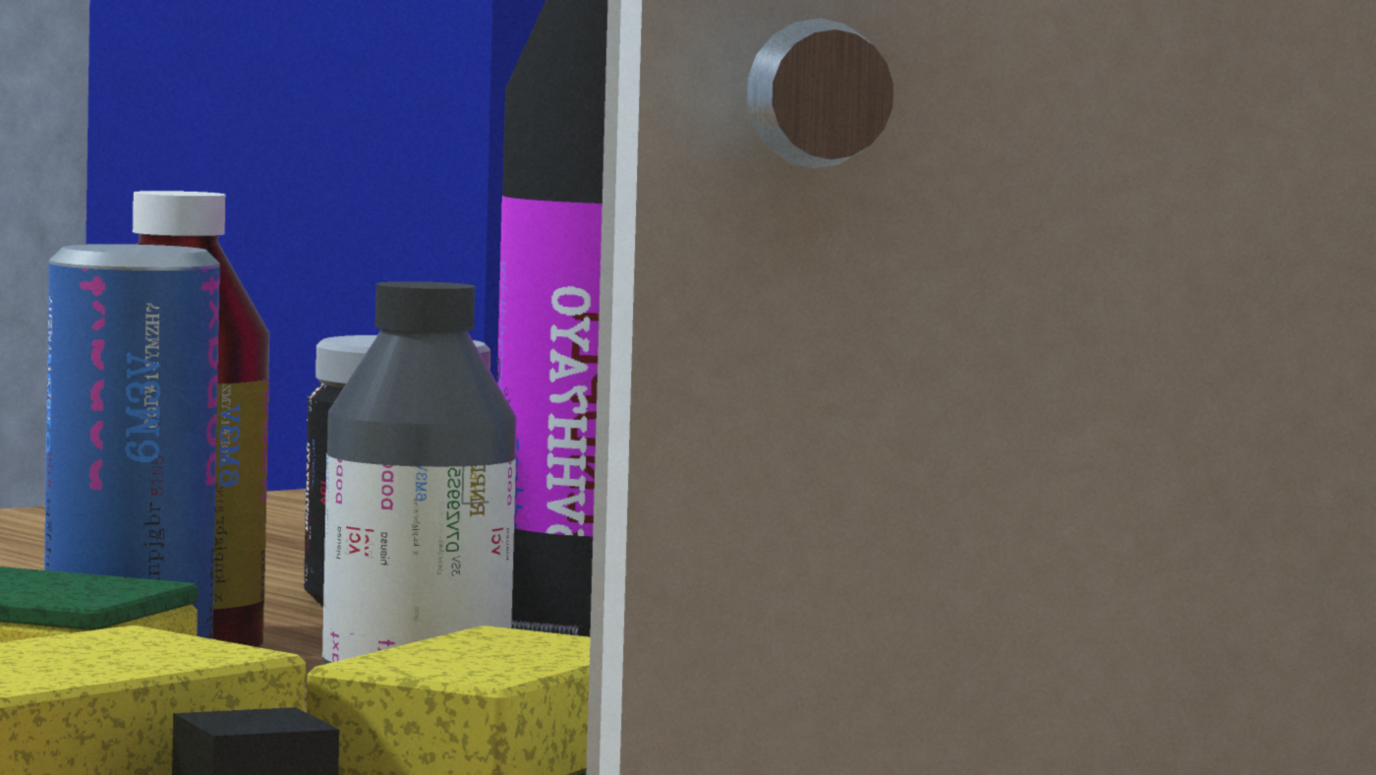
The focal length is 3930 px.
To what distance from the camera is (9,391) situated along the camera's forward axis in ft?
17.44

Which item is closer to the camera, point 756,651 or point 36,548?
point 756,651

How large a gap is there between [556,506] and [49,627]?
212mm

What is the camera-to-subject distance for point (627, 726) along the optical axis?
29.72 inches

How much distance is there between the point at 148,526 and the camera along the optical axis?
1218 millimetres

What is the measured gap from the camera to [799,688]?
30.10 inches

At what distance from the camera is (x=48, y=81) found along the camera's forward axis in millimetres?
5328

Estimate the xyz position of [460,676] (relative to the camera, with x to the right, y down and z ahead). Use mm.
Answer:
(-60, 77, 1043)

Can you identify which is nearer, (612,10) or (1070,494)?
(1070,494)

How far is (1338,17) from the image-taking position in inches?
30.89

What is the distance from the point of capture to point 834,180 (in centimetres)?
75.7

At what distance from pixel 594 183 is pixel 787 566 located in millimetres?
540

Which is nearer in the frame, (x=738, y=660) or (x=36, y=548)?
(x=738, y=660)

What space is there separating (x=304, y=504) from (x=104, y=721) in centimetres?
69.8

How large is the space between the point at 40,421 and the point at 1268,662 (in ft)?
15.36

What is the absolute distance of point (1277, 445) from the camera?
790 mm

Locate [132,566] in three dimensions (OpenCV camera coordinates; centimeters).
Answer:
(-17.2, 5.6, 121.8)
